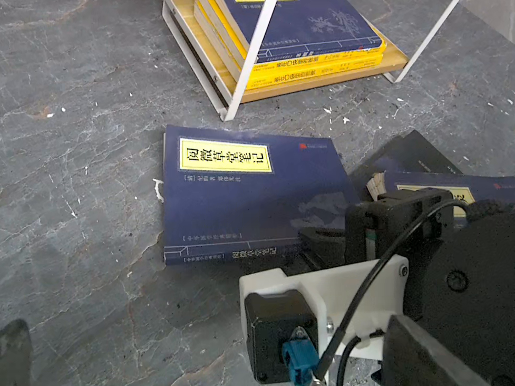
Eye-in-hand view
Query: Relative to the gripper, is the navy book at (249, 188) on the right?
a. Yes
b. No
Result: a
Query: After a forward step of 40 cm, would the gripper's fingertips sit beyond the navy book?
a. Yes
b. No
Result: a
